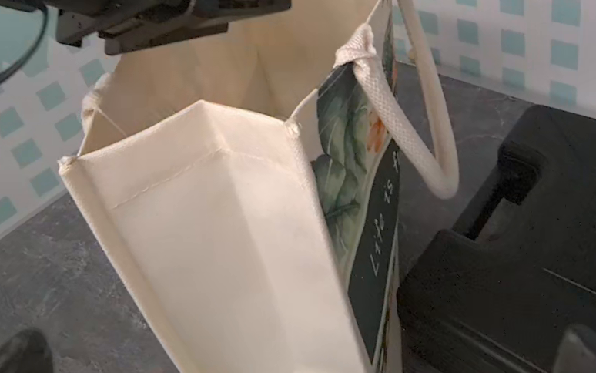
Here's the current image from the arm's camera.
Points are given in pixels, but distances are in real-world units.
Question: What's the length of the vector from point (96, 282) to point (584, 196)? Tell me briefly.
Answer: The distance is about 18 in.

Question: What's the length of the vector from point (53, 253) to point (383, 273)? Tell me briefly.
Answer: The distance is about 16 in.

Question: What's the length of the vector from point (103, 201) to point (270, 355)? Tell me briefly.
Answer: The distance is about 6 in.

Question: From the camera, how far is point (96, 282)? Tell me briefly.
Answer: Looks like 22 in.

